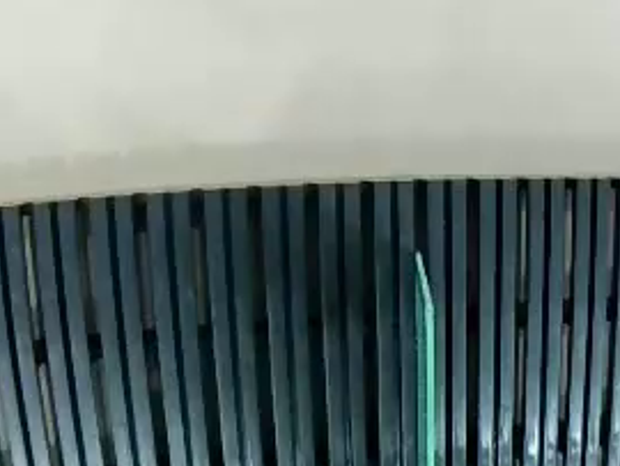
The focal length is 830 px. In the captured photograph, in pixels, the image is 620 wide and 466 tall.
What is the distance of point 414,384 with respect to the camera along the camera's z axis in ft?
0.787

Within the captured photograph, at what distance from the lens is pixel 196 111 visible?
0.247m

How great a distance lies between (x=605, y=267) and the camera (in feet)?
0.805

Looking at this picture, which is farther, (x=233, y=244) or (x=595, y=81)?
(x=595, y=81)

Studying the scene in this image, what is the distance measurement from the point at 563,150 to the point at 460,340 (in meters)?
0.075

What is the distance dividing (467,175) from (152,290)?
105 mm

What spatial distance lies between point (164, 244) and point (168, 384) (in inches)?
1.57

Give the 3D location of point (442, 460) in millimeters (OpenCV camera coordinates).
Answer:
(40, 70, 244)

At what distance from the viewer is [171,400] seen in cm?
23.1

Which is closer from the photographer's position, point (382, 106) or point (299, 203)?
point (299, 203)

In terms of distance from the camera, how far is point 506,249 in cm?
24.1

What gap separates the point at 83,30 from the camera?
0.239 m

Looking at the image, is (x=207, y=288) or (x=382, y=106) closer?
(x=207, y=288)

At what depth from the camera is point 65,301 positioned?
229 millimetres

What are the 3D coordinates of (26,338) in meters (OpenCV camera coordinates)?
(-0.081, 0.028, 0.224)

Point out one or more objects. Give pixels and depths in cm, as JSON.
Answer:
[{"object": "BCB", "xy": [428, 457], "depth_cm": 23.3}]

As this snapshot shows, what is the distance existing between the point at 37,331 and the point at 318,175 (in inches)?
3.77

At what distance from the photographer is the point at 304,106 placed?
0.251m
